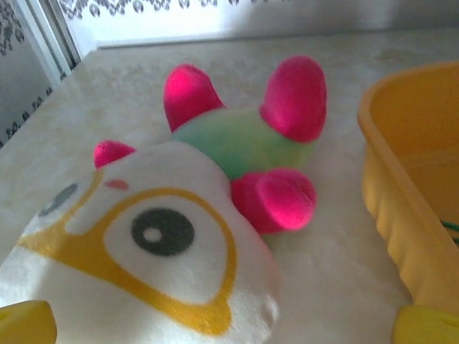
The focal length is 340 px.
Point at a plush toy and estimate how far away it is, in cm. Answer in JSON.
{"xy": [156, 246], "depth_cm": 11.5}
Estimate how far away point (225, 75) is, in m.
0.355
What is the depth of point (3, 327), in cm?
7.6
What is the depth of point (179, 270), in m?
0.111
